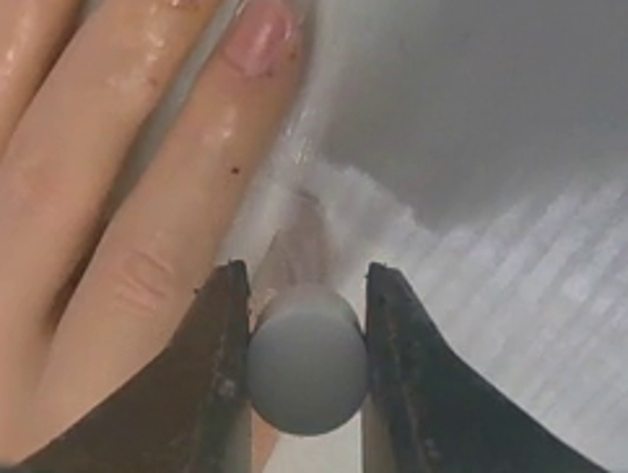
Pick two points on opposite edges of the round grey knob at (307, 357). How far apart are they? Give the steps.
True size ≈ 1.8 cm
Endpoints: (307, 287), (307, 435)
Size in the image = 435 - 287 = 148 px
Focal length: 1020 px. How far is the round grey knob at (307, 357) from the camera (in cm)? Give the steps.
Depth = focal length × true size / size in the image = 1020 × 1.8 / 148 = 12.4 cm
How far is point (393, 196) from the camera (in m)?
0.154
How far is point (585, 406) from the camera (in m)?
0.162
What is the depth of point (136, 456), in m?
0.080
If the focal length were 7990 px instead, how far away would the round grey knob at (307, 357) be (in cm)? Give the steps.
Depth = focal length × true size / size in the image = 7990 × 1.8 / 148 = 97.2 cm
